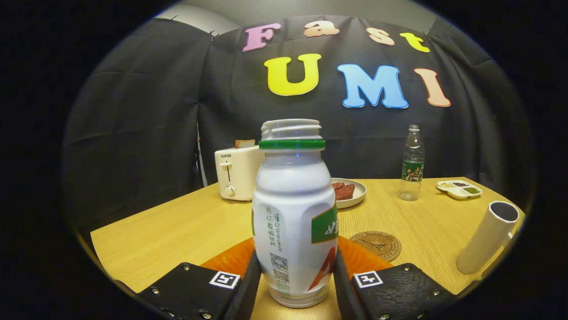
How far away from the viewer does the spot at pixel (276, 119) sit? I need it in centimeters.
80.6 centimeters.

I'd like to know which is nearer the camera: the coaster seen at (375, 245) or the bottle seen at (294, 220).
The bottle.

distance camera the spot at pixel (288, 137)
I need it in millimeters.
86 millimeters.

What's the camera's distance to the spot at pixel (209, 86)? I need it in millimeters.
794 millimeters.

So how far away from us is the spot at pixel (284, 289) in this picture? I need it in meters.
0.084 meters.

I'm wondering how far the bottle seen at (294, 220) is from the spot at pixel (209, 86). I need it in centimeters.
100.3 centimeters.

